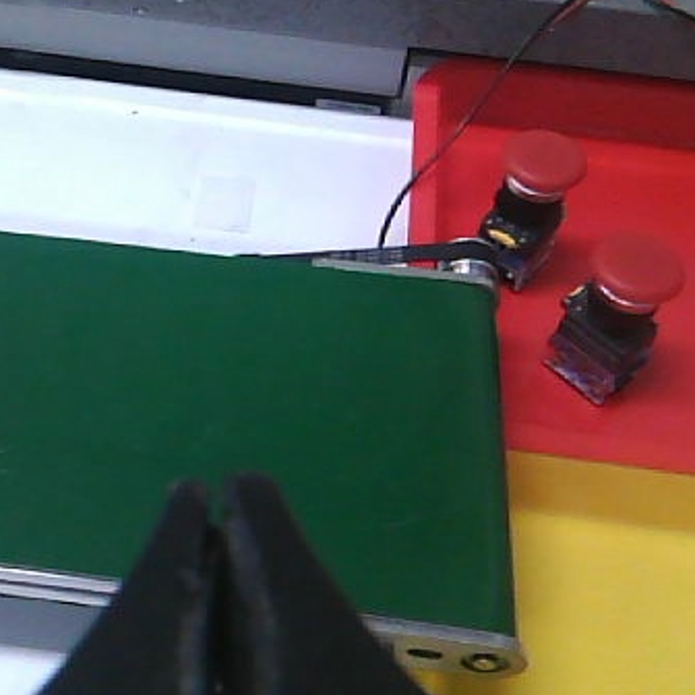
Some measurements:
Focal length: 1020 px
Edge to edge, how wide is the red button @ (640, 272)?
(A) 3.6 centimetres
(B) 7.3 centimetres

(A) 3.6 centimetres

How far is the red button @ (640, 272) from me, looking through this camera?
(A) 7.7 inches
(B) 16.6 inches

(B) 16.6 inches

